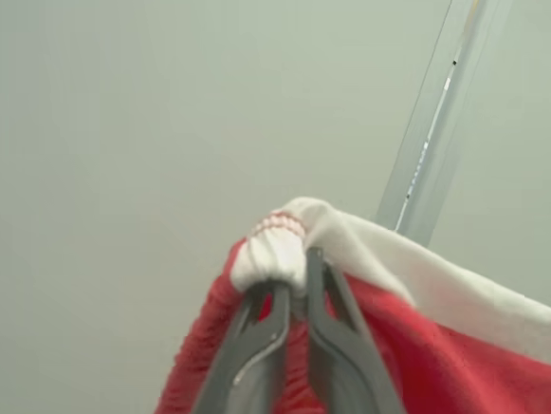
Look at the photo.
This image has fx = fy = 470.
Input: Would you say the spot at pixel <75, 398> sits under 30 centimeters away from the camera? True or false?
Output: false
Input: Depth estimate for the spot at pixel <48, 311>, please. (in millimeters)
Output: 427
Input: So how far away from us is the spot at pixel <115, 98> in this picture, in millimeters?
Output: 449
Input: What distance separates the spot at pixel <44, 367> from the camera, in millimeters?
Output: 425
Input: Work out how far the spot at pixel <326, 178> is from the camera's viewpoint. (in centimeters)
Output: 51.7
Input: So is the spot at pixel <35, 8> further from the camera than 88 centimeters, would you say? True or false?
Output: false
